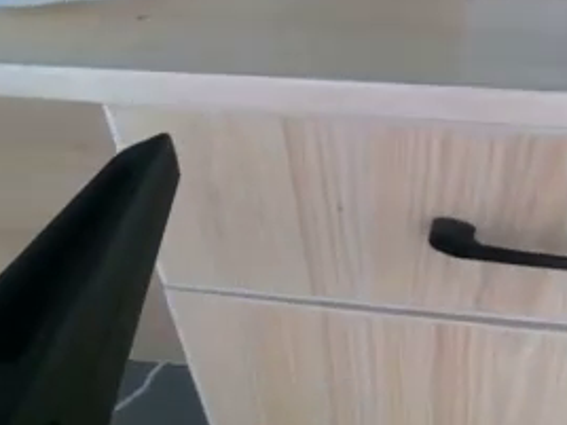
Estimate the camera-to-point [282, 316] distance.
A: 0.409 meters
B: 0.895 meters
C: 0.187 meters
A
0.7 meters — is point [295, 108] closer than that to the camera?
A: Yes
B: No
A
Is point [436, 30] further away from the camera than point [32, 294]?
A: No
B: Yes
B
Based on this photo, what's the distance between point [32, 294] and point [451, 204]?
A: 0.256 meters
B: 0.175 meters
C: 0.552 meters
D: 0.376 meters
A
